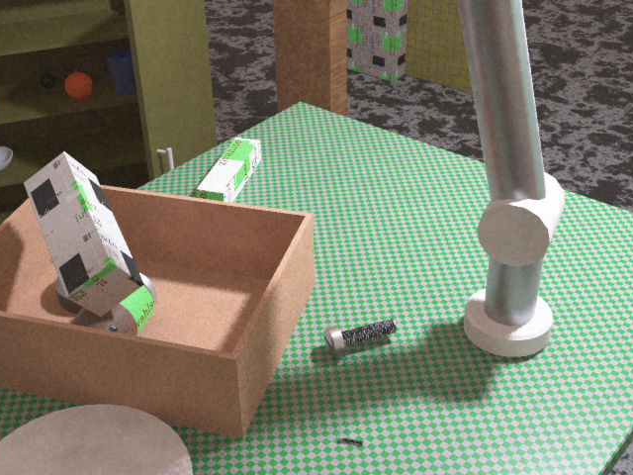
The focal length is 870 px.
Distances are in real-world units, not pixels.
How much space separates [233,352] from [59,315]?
1.177 feet

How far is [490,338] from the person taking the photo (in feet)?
3.569

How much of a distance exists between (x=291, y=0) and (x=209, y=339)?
1431 millimetres

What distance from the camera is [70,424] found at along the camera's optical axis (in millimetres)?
995

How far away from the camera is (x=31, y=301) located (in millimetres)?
1201

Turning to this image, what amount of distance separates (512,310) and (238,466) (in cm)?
38.7

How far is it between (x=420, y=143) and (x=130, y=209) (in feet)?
1.910

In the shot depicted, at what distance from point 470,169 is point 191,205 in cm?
53.0

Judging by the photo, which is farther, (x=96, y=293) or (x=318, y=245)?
(x=318, y=245)

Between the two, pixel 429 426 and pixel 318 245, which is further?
pixel 318 245

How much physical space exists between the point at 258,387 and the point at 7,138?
4.949ft

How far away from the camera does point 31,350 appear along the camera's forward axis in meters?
1.008

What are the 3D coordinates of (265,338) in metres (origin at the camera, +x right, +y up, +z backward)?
(-0.060, -0.119, -1.021)

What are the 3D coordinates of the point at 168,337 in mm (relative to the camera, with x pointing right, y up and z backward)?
(-194, -132, -1132)

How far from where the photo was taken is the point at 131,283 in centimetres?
103.0

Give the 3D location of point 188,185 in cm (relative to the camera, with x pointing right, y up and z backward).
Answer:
(-21.7, 8.8, -146.6)

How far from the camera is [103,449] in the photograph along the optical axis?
971mm

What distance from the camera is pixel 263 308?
39.19 inches

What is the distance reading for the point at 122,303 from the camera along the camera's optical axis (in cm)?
107.9

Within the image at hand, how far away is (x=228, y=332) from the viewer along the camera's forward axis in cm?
114.1
